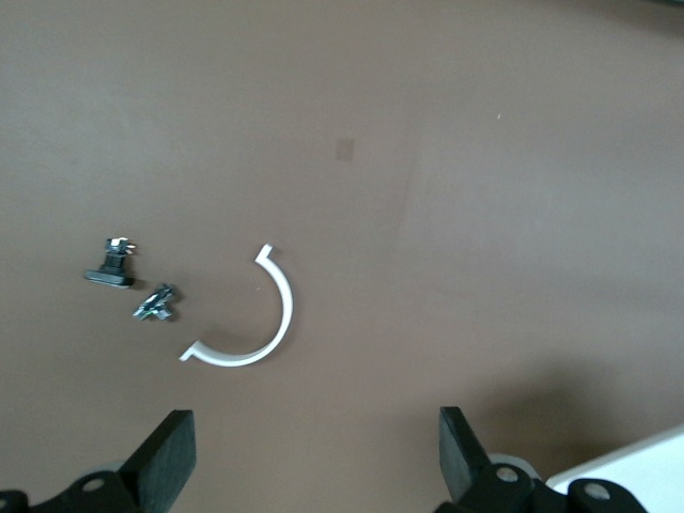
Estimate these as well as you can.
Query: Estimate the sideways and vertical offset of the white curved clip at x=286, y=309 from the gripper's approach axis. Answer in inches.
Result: To center the white curved clip at x=286, y=309 on the tool axis, the gripper moves 2.8 in left and 1.5 in down.
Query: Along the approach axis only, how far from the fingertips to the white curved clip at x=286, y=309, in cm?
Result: About 39.9 cm along the axis.
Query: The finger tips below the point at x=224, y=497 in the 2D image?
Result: No.
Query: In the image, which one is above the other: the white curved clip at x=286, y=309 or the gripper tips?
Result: The white curved clip at x=286, y=309 appears above the gripper tips in the image.
